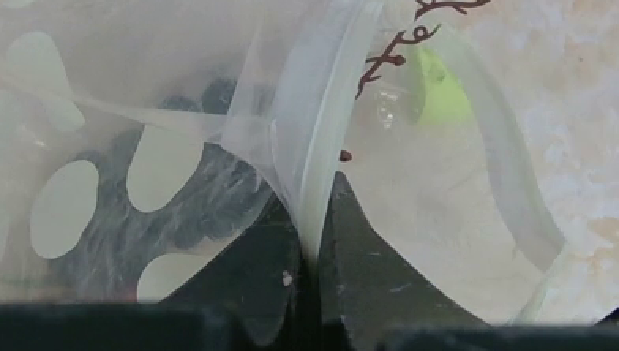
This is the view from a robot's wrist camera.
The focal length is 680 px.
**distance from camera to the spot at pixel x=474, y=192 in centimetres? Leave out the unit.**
39.1

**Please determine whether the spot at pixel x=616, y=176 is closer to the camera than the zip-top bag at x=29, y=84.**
No.

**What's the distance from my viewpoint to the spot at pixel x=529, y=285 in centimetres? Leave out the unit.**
39.4

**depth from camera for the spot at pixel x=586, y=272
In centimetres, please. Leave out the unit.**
41.0

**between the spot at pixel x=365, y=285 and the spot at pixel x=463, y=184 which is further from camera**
spot at pixel x=463, y=184

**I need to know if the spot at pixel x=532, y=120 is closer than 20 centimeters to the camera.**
No.

